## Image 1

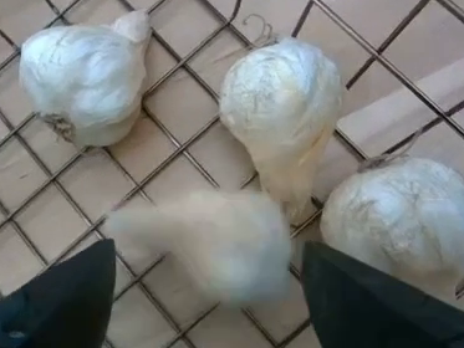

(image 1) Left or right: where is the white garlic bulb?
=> left
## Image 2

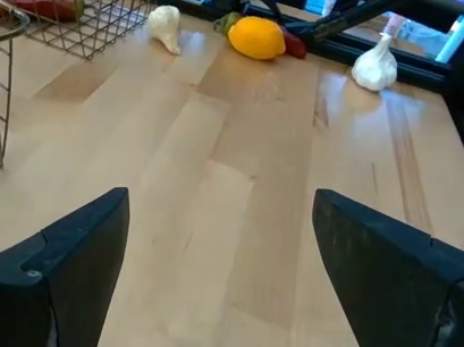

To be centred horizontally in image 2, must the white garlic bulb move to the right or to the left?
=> right
